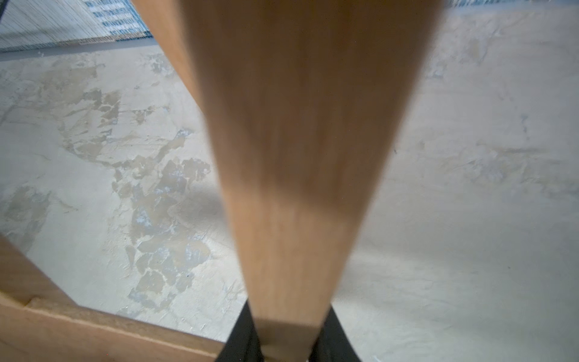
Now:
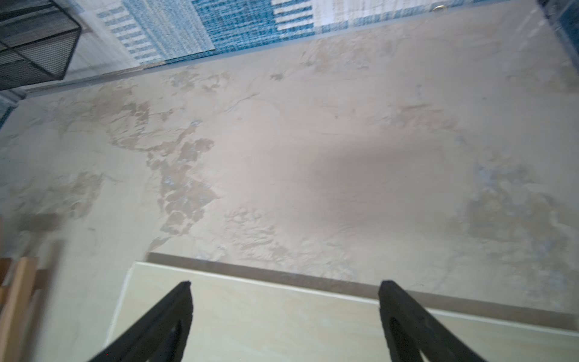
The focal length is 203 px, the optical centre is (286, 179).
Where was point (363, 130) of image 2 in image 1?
[438, 178]
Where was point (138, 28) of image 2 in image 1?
out of view
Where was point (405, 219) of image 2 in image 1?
[511, 342]
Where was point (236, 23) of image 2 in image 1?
out of view
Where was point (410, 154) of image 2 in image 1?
[516, 231]
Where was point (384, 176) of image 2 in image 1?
[475, 261]
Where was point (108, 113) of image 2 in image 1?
[62, 101]
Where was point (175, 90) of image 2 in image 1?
[157, 78]
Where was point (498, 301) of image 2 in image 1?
out of view
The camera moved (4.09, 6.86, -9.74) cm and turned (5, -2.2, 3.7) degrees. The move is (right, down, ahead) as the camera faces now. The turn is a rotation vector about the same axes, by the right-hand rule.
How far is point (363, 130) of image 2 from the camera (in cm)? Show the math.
In image 1: (438, 178)
Lens distortion: small
Corrected for the turn = (438, 178) rotated by (-5, 2.2, -3.7) degrees = (451, 186)
Shift in x = 451 - 363 = 88 px
Pixels from centre = 451 - 286 = 165 px
Depth = (focal length * move right - pixels from centre * move ahead) / shift = (203 * 4.09 - 165 * (-9.74)) / 88 = (830.27 - (-1607.1)) / 88 = 2437.37 / 88 = 27.7 cm
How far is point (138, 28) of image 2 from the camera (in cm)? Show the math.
In image 1: out of view, so can't triangulate
Depth by eye: about 41.1 cm
